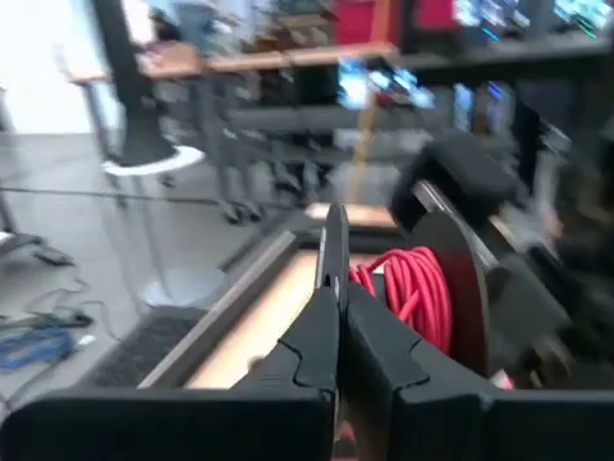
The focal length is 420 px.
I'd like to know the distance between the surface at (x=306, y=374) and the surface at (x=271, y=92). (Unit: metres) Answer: 2.50 meters
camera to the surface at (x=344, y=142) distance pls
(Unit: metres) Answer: 2.57 meters
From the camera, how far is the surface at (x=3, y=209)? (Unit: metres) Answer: 2.41 meters
